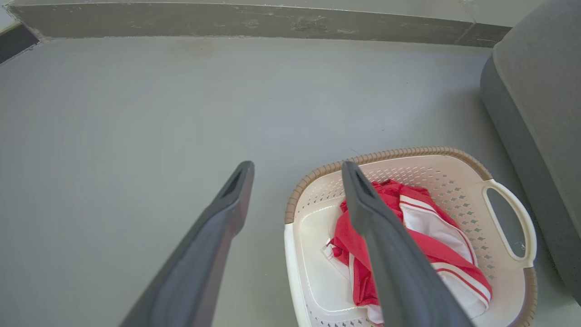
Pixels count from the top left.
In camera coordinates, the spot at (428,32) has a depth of 0.54 m.
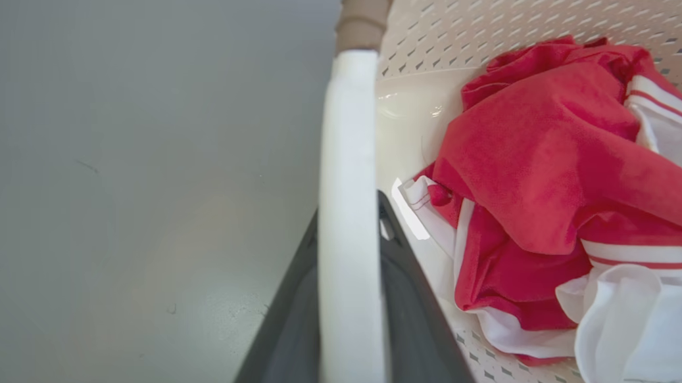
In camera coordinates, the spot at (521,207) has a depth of 0.17 m.
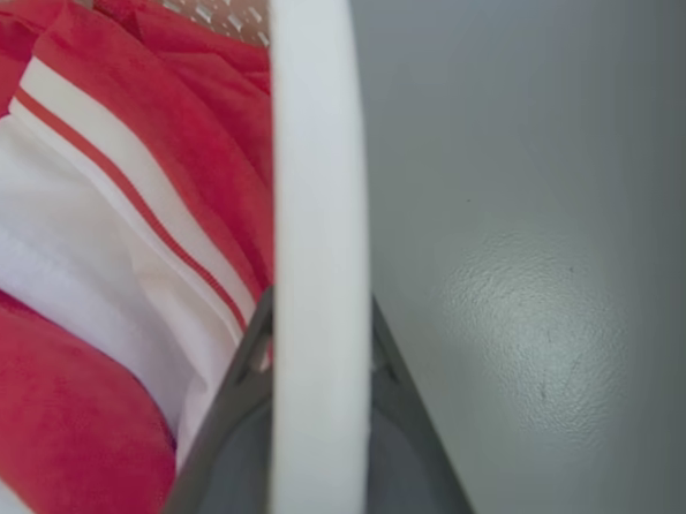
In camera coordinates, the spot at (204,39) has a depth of 0.19 m.
